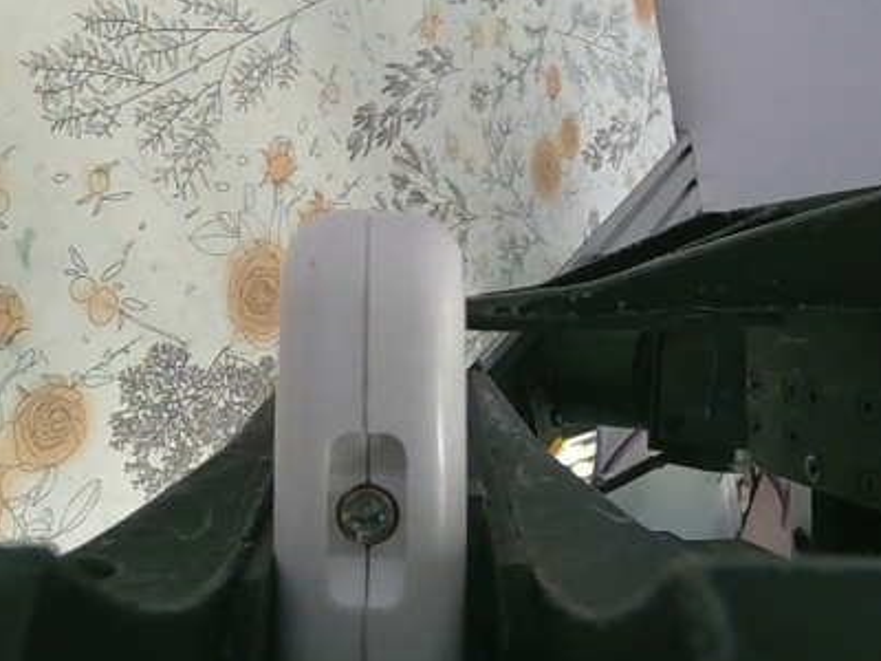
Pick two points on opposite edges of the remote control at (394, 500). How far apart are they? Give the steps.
True span ~ 1.6 cm
Endpoints: (276, 500), (465, 500)
Apparent span = 465 - 276 = 189 px
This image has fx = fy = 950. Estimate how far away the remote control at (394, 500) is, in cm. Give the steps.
Distance = focal length * true span / apparent span = 950 * 1.6 / 189 = 8.0 cm
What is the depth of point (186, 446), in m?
0.350
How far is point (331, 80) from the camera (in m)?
0.419
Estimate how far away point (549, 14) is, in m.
0.591
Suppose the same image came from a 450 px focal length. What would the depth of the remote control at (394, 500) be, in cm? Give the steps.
Distance = focal length * true span / apparent span = 450 * 1.6 / 189 = 3.8 cm
